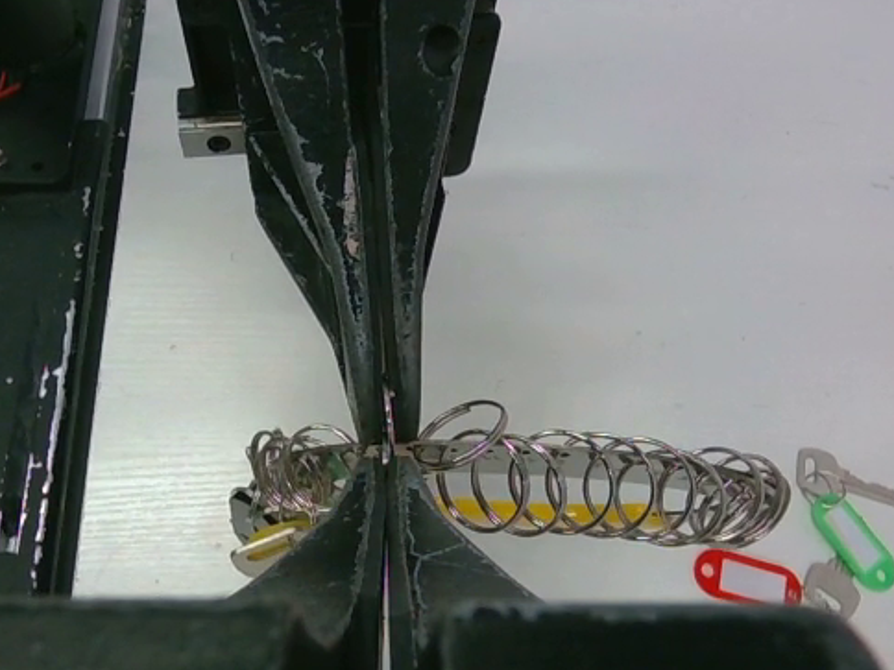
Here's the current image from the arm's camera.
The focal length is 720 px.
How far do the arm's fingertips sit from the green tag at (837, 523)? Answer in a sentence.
The Euclidean distance from the gripper fingertips to the green tag at (837, 523) is 0.282 m.

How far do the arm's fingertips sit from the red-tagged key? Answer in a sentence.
The Euclidean distance from the gripper fingertips to the red-tagged key is 0.237 m.

